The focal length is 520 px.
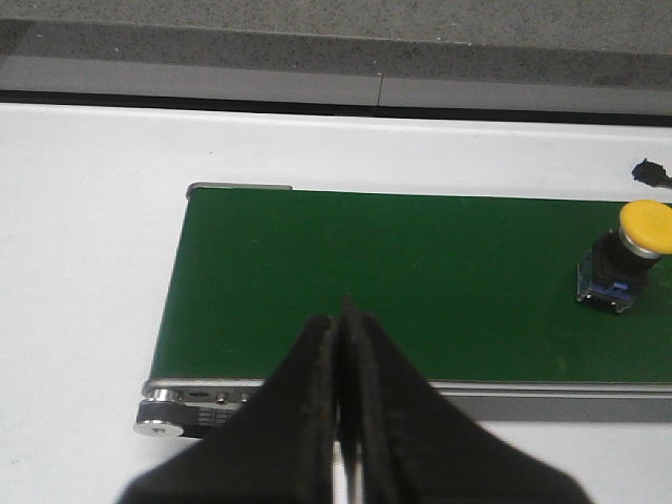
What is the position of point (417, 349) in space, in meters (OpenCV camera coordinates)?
(0.050, 0.074, 0.324)

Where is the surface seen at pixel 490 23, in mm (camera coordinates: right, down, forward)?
(150, -202, 509)

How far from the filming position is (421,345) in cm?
32.6

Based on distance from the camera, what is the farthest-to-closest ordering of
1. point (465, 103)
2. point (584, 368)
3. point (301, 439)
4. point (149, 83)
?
point (465, 103)
point (149, 83)
point (584, 368)
point (301, 439)

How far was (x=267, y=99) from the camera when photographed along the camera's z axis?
0.550 meters

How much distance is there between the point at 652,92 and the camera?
0.542 m

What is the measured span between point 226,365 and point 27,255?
227 mm

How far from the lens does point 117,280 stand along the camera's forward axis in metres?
0.417

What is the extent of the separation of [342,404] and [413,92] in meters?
0.485

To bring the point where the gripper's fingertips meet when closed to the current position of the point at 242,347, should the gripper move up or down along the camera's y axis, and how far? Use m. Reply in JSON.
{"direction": "down", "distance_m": 0.038}

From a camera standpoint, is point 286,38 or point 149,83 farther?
point 149,83

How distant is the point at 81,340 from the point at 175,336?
11.2cm

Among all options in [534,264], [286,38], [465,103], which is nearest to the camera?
[534,264]

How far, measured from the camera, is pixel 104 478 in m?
0.330

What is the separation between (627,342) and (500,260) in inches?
3.66

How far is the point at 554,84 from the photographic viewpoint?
0.528 meters

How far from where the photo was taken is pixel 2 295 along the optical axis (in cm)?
40.2

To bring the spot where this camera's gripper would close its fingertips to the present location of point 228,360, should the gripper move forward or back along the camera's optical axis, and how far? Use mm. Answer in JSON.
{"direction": "forward", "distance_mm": 195}

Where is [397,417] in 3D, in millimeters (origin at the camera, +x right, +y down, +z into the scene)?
(8, 25, 70)

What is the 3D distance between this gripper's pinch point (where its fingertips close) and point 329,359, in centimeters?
3.0

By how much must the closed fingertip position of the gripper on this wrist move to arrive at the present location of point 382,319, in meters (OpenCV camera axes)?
(0.030, 0.025, 0.220)

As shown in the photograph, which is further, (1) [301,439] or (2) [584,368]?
(2) [584,368]

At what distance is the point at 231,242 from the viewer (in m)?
0.365

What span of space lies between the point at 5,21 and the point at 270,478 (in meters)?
0.542

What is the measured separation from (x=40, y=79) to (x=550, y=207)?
495 millimetres

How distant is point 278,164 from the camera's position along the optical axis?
507 mm

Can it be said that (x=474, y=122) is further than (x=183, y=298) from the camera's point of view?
Yes
